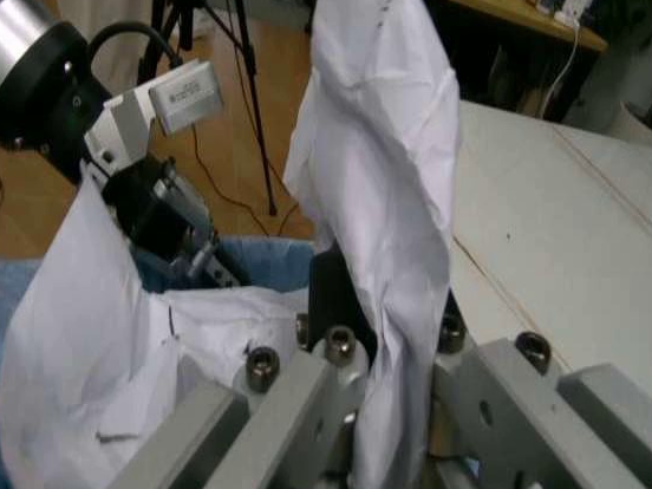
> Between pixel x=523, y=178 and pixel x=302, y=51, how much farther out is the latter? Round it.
196 cm
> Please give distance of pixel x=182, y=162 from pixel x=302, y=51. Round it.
124 cm
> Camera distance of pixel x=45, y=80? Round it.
21 cm
